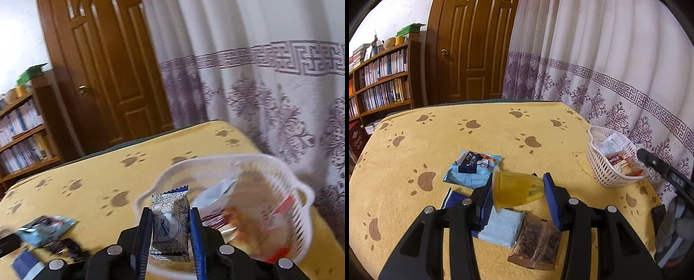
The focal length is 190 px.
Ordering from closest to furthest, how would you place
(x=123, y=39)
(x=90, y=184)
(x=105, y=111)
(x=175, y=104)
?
(x=90, y=184)
(x=175, y=104)
(x=123, y=39)
(x=105, y=111)

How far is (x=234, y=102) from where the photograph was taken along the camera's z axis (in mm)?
526

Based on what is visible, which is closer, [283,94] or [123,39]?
[283,94]

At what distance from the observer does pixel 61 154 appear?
3.996 ft

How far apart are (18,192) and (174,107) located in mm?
911

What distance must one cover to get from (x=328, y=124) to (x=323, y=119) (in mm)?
23

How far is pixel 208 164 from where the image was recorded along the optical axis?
0.257 m

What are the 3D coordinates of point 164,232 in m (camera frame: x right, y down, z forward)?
(-0.004, 0.054, 0.105)

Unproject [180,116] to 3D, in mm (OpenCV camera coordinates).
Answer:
(48, -138, 1110)

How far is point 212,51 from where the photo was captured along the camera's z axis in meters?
0.633

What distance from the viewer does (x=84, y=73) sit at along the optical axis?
126.5 centimetres

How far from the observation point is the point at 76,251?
215 mm

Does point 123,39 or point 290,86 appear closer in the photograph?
point 290,86

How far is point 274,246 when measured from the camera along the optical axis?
0.430ft

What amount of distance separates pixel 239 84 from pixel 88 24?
123.0 centimetres

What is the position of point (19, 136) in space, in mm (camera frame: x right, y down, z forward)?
(-1188, -69, 1154)

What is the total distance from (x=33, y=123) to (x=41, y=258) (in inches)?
50.76

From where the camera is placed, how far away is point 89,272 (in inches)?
2.14

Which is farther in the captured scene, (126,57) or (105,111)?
(105,111)

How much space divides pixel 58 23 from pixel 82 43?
30.5 cm

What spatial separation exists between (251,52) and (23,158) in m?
1.701

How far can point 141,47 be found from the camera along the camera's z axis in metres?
1.242

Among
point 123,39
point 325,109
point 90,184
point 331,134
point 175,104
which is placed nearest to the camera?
point 325,109
